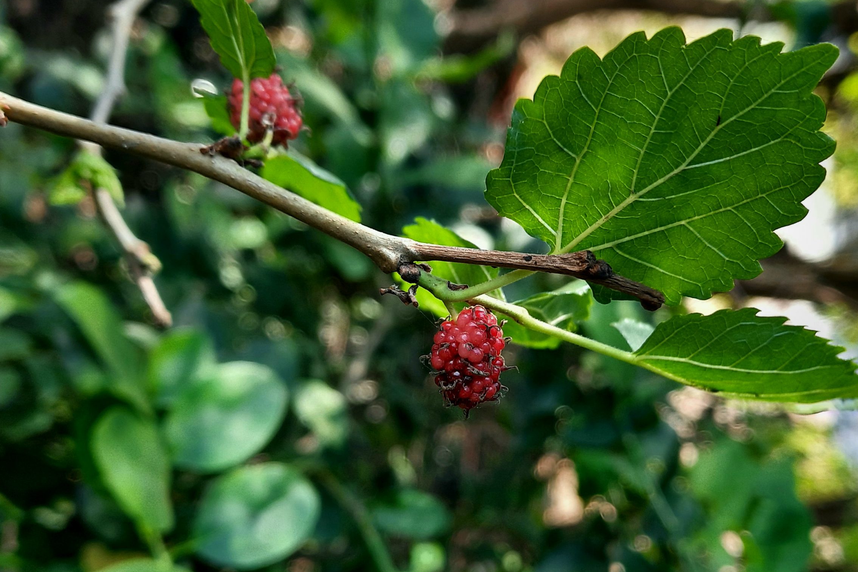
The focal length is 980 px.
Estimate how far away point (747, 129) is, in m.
0.166
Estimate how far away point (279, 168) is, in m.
0.195
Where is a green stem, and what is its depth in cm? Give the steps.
Pixel: (526, 318)
Edges: (419, 279), (646, 366)
Apparent size = √((646 - 419)² + (366 - 279)²) = 243 px
Physical size ≈ 4.2 cm
Depth = focal length · physical size / apparent size = 980 · 4.2 / 243 = 16.9 cm
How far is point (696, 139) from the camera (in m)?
0.169
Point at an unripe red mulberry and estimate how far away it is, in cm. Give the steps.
Pixel: (469, 358)
Edges: (465, 414), (473, 306)
Apparent size = √((473 - 465)² + (414 - 306)²) = 108 px
Physical size ≈ 2.0 cm
Depth = focal length · physical size / apparent size = 980 · 2.0 / 108 = 18.1 cm
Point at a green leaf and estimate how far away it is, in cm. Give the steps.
Pixel: (670, 155)
Edges: (487, 193), (821, 123)
Apparent size = √((821 - 487)² + (193 - 123)²) = 341 px
Physical size ≈ 6.0 cm
Depth = focal length · physical size / apparent size = 980 · 6.0 / 341 = 17.2 cm
